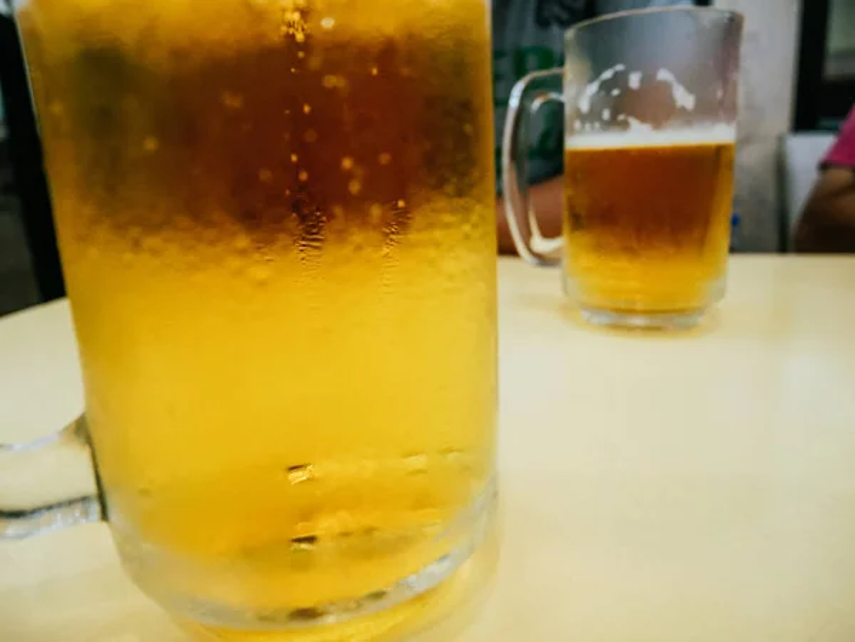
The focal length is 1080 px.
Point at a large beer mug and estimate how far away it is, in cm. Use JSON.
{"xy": [637, 163], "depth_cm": 46.5}
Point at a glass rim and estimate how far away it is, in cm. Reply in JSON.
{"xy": [653, 12], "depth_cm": 45.9}
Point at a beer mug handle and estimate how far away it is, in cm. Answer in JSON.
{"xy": [519, 167], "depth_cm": 53.6}
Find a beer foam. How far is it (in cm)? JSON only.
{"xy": [653, 137], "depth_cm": 46.2}
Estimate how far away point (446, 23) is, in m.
0.28
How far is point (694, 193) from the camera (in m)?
0.46
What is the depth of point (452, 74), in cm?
28.6
